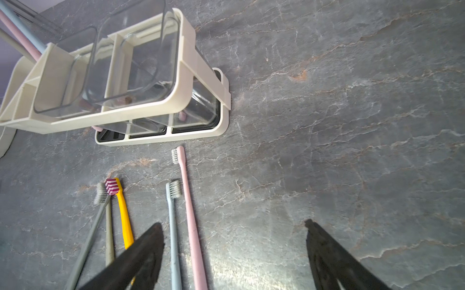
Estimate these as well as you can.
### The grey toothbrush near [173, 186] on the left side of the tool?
yes

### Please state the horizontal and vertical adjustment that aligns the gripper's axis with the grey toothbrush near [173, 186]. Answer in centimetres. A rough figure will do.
8 centimetres left, then 6 centimetres down

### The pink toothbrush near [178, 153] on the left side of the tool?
yes

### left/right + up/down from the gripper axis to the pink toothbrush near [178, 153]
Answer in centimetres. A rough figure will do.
7 centimetres left, then 2 centimetres down

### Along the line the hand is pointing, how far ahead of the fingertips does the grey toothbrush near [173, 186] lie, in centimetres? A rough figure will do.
10 centimetres

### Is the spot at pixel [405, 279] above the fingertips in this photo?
no

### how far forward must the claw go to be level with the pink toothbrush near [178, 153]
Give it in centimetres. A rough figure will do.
12 centimetres

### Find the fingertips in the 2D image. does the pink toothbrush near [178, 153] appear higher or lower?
higher

